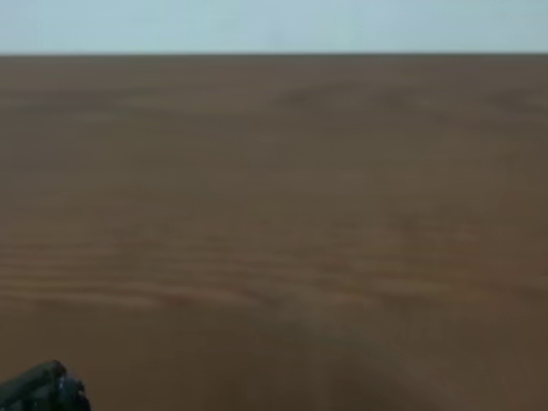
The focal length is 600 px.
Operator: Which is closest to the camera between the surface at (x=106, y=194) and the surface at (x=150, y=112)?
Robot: surface at (x=106, y=194)
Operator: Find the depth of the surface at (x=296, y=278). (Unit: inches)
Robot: 15.0
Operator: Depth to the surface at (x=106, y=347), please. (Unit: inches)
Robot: 14.0
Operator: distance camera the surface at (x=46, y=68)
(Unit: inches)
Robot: 25.0
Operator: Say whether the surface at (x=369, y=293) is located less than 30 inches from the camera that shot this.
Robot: Yep.
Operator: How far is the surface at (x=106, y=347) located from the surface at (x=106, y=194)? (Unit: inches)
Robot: 5.8
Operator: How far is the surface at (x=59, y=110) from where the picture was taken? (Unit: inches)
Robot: 22.3
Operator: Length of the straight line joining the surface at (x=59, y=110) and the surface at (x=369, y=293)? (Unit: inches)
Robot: 13.8
